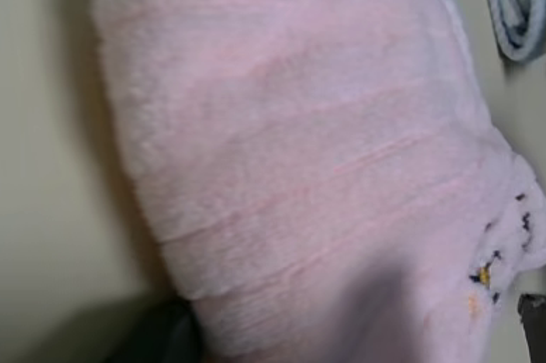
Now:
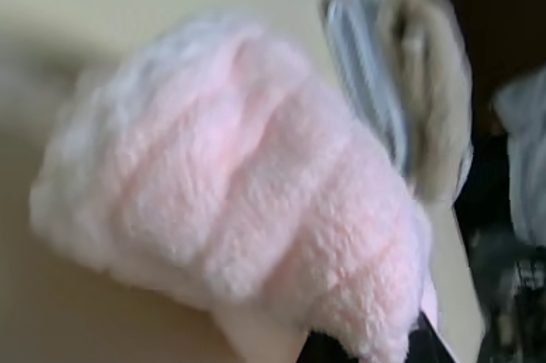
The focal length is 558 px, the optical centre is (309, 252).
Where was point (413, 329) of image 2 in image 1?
on the gripper
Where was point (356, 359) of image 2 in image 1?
moved
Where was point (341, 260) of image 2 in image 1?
moved
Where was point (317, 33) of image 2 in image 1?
out of view
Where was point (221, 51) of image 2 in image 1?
moved
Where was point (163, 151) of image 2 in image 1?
moved
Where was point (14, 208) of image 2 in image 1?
out of view
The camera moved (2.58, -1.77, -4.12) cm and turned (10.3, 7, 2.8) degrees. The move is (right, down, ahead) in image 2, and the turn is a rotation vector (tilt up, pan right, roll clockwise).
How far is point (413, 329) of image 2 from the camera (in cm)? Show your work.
In image 1: it moves with the camera, so can't triangulate
Depth ~ 9.7 cm
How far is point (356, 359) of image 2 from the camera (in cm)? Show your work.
In image 1: it moved, so can't triangulate
Depth ~ 9.0 cm
